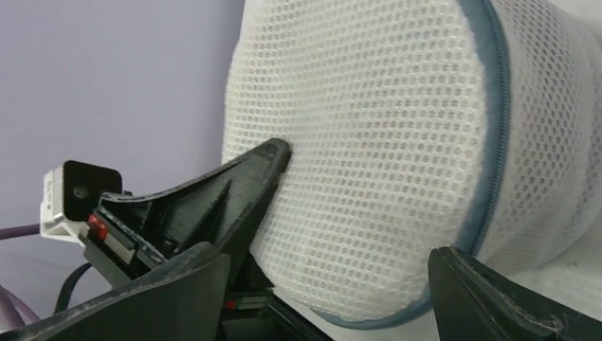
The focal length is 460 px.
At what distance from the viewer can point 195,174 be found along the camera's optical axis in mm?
740

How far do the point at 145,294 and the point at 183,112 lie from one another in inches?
25.72

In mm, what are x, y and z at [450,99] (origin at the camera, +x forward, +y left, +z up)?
(150, -49, 24)

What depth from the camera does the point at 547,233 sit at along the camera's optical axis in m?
0.189

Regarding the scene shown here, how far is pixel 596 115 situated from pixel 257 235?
0.163 meters

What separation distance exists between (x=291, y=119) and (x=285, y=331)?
31.2cm

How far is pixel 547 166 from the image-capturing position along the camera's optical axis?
0.514 feet

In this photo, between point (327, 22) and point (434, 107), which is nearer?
point (434, 107)

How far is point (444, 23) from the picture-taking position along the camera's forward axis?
0.498 feet

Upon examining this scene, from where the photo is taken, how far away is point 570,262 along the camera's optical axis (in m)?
0.235

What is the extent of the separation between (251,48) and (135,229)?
0.374 feet

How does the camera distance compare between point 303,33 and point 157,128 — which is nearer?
point 303,33

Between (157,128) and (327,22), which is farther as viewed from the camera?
(157,128)

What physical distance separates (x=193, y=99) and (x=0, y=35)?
9.79 inches

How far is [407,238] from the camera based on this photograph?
162 mm

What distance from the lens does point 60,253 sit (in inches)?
26.21

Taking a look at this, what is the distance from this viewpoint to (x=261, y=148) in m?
0.229

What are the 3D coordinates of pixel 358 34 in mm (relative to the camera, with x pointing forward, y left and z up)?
(186, -23, 54)

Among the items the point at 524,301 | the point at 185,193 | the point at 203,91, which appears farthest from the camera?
the point at 203,91

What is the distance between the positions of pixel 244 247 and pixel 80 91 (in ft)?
1.749

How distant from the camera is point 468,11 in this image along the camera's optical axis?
14.6 centimetres

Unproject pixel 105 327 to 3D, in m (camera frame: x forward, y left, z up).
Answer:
(0.079, 0.033, -0.027)

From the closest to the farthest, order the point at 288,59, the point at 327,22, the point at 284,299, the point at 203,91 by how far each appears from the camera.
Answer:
1. the point at 327,22
2. the point at 288,59
3. the point at 284,299
4. the point at 203,91
